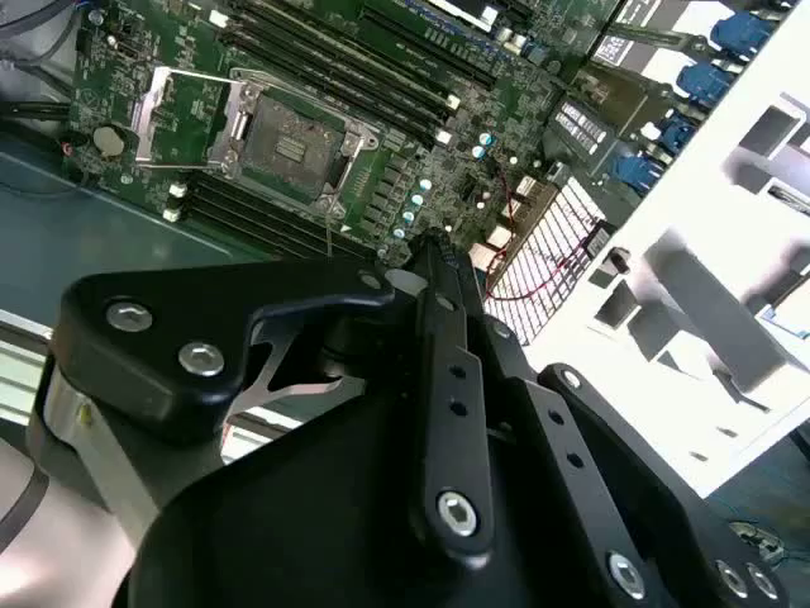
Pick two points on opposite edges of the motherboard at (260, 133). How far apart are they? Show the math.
Physical span ≈ 31.8 cm
Edges: (72, 133), (543, 133)
Span in pixels = 543 - 72 = 471 px
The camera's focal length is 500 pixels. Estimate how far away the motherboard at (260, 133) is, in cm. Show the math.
Distance from the camera = focal length × physical span / span in pixels = 500 × 31.8 / 471 = 33.8 cm
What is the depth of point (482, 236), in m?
0.35
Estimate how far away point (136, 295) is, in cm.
8.0
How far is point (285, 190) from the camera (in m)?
0.35
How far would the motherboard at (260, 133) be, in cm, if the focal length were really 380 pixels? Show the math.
Distance from the camera = focal length × physical span / span in pixels = 380 × 31.8 / 471 = 25.7 cm
